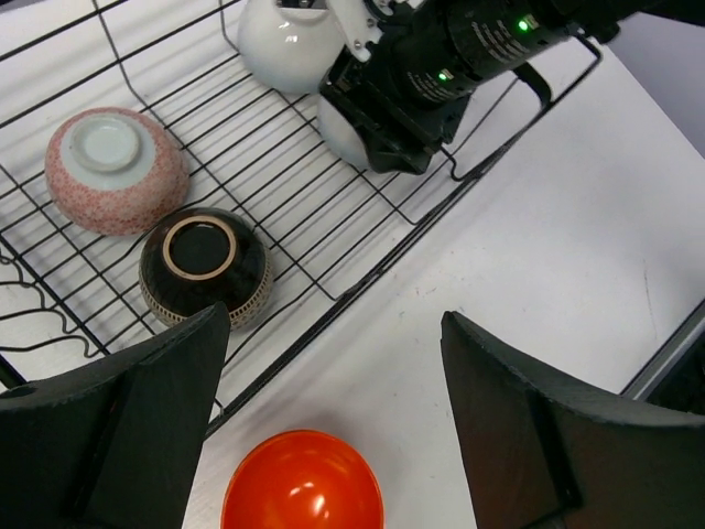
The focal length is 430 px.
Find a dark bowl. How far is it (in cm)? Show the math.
Position in the image: (202, 259)
Opposite edges: (140, 265), (270, 268)
Size in pixels = √((270 - 140)² + (268 - 265)²) = 130 px
Actual size ≈ 10.1 cm
Distance = focal length · actual size / size in pixels = 430 · 10.1 / 130 = 33.4 cm
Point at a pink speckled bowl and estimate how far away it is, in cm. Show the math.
Position in the image: (116, 171)
Opposite edges: (59, 210), (165, 132)
Size in pixels = √((165 - 59)² + (210 - 132)²) = 132 px
Actual size ≈ 10.8 cm
Distance = focal length · actual size / size in pixels = 430 · 10.8 / 132 = 35.2 cm
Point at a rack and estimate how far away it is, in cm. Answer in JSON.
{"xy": [336, 223], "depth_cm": 45.0}
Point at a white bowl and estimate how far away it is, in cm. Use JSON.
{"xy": [290, 46], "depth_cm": 40.9}
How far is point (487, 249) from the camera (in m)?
0.484
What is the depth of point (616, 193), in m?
0.554
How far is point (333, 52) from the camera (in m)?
0.419
